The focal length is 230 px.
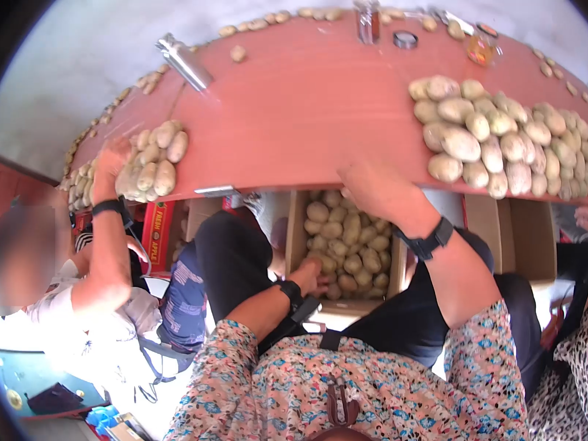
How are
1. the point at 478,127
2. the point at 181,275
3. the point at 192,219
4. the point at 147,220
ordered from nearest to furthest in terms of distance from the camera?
the point at 478,127 → the point at 181,275 → the point at 192,219 → the point at 147,220

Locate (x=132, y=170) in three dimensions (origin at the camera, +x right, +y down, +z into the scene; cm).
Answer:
(-44.7, -14.4, 49.7)

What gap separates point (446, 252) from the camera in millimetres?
222

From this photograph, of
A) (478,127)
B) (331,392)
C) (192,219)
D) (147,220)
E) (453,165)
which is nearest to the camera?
(331,392)

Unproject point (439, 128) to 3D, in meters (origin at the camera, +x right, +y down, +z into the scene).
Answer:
(0.259, -0.173, 0.325)

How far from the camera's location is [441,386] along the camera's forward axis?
170 mm

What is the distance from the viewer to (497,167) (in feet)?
0.891

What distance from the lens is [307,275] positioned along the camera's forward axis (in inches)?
18.51

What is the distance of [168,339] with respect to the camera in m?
0.510

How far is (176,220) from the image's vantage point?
35.31 inches

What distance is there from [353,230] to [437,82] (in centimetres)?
41.1

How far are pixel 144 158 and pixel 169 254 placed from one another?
49.1cm

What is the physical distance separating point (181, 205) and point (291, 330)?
0.776 m

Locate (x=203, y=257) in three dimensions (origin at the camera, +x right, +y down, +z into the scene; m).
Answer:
(-0.170, 0.066, 0.397)

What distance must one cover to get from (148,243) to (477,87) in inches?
44.12

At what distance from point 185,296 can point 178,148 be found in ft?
1.224

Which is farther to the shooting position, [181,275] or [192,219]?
[192,219]

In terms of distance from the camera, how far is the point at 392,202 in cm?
24.7

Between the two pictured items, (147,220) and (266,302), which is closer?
(266,302)

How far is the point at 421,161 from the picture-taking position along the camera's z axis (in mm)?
385

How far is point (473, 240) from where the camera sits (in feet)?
0.925

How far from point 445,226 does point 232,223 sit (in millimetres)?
371

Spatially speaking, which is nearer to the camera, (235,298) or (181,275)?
(235,298)
